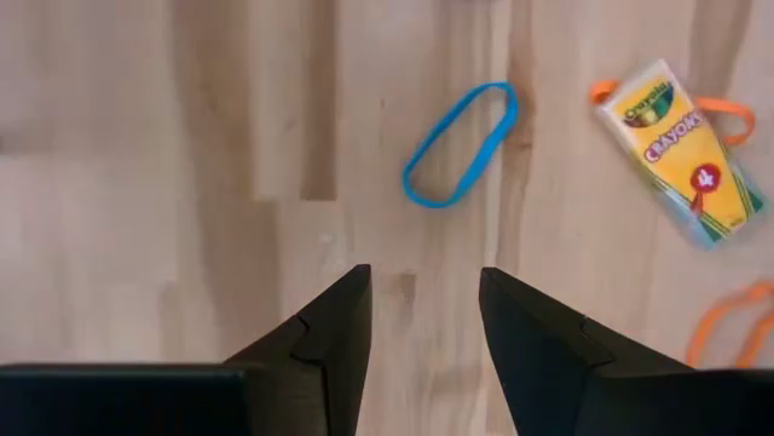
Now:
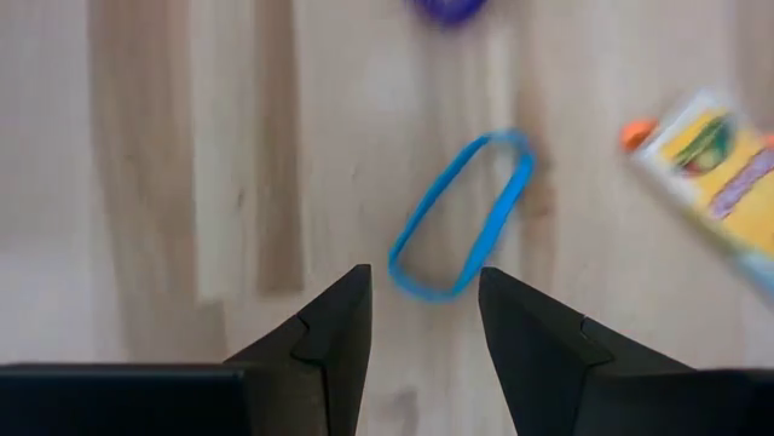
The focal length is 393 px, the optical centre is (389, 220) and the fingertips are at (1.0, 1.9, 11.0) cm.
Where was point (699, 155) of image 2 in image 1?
[645, 112]
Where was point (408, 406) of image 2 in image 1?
[408, 286]
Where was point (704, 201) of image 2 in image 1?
[643, 148]
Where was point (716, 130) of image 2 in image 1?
[660, 93]
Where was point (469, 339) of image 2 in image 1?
[457, 236]
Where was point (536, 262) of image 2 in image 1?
[514, 185]
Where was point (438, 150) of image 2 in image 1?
[446, 93]
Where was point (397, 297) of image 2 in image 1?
[405, 204]
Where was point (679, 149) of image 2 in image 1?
[630, 106]
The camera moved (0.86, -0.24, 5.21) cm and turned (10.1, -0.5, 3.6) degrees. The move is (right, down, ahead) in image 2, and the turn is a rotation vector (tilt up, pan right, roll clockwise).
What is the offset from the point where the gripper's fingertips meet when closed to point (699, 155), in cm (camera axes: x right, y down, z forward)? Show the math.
Same point in image 1: (645, 112)
Lens distortion: small
With the camera's turn undone = (645, 112) rotated by (-10.1, 0.5, -3.6) degrees = (636, 168)
Parallax in x = 636 - 699 = -63 px
Pixels from centre = 636 - 389 = 247 px
Depth = (focal length * move right - pixels from centre * move ahead) / parallax = (393 * 0.86 - 247 * 5.21) / (-63) = (337.98 - 1286.87) / (-63) = -948.89 / (-63) = 15.1 cm
Right of the camera ~ 12.1 cm
Down from the camera ~ -2.5 cm
Offset = (right, down, depth) - fingertips = (12.1, -2.5, 15.1) - (1.0, 1.9, 11.0) = (11.1, -4.4, 4.1) cm
If I closed now, would that point be between the fingertips? no
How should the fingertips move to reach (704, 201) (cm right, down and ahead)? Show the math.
Same point in image 1: (643, 148)
Lens distortion: small
With the camera's turn undone = (643, 148) rotated by (-10.1, 0.5, -3.6) degrees = (640, 202)
Parallax in x = 640 - 704 = -64 px
Pixels from centre = 640 - 389 = 251 px
Depth = (focal length * move right - pixels from centre * move ahead) / parallax = (393 * 0.86 - 251 * 5.21) / (-64) = (337.98 - 1307.71) / (-64) = -969.73 / (-64) = 15.2 cm
Right of the camera ~ 12.4 cm
Down from the camera ~ -0.8 cm
Offset = (right, down, depth) - fingertips = (12.4, -0.8, 15.2) - (1.0, 1.9, 11.0) = (11.4, -2.7, 4.2) cm
If I closed now, would that point be between the fingertips? no
